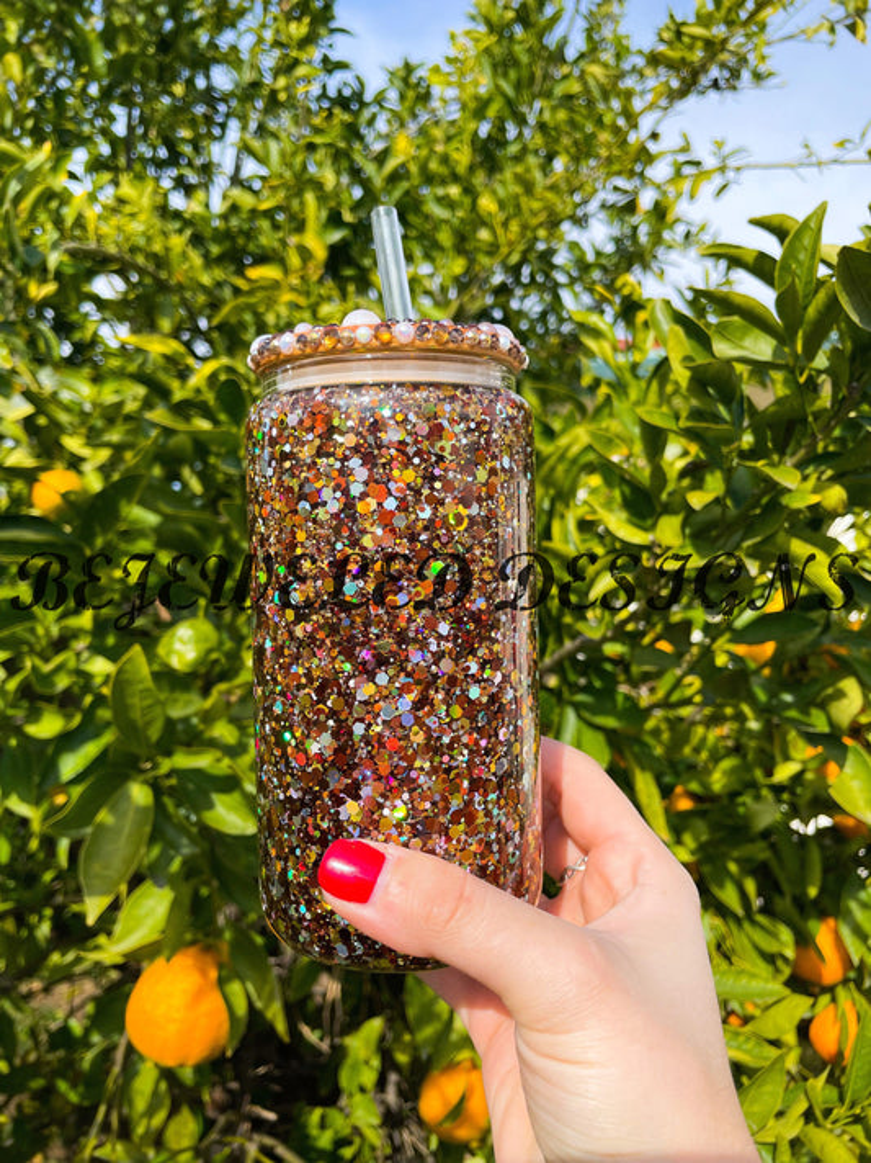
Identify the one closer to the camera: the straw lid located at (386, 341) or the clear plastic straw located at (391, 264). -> straw lid
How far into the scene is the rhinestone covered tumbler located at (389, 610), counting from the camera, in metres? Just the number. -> 0.306
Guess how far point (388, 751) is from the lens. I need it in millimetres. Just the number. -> 309
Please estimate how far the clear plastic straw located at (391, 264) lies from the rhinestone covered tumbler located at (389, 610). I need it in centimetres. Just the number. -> 10.2
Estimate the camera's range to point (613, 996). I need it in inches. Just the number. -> 12.7
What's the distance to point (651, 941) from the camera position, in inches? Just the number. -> 14.1
